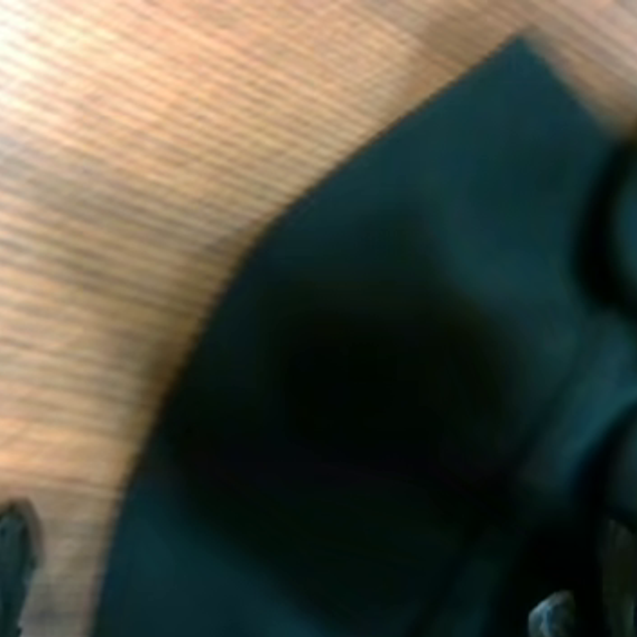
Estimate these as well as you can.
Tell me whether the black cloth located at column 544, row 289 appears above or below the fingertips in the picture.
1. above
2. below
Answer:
1
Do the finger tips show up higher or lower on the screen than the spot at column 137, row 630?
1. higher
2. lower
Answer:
1
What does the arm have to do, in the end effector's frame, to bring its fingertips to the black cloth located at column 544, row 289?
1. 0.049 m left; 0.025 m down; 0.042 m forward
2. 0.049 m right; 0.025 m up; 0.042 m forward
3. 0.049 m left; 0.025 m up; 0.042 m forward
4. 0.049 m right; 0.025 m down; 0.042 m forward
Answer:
2
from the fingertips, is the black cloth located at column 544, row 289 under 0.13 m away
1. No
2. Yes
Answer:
2
